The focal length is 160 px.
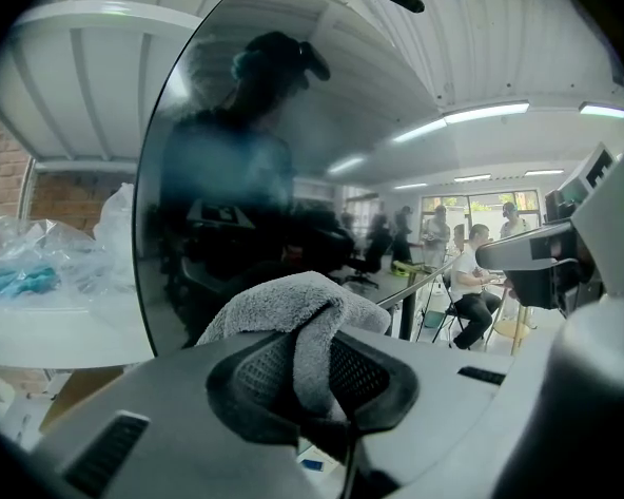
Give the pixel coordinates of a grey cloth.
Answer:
(288,306)

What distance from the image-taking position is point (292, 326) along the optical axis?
0.286 ft

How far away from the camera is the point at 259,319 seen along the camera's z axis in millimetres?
87

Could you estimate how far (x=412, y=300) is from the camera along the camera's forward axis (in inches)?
21.63

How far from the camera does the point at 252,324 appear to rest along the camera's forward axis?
0.087m
